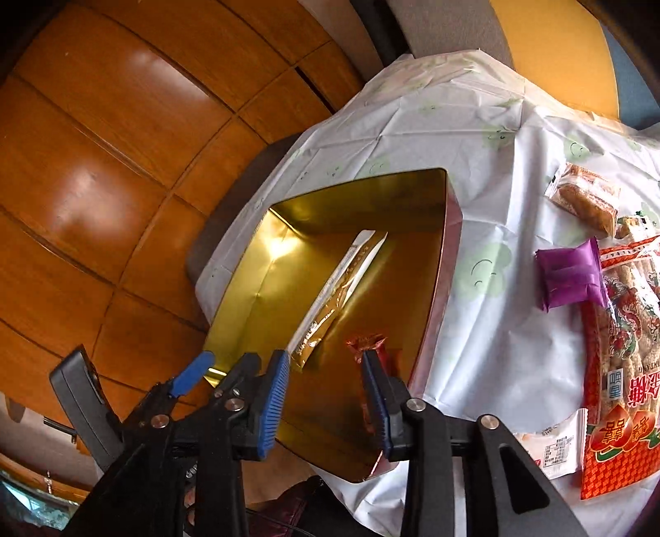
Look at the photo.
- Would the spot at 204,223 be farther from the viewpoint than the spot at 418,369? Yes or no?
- Yes.
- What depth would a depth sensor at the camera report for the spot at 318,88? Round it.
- 91 cm.
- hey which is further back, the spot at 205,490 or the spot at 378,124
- The spot at 378,124 lies farther out.
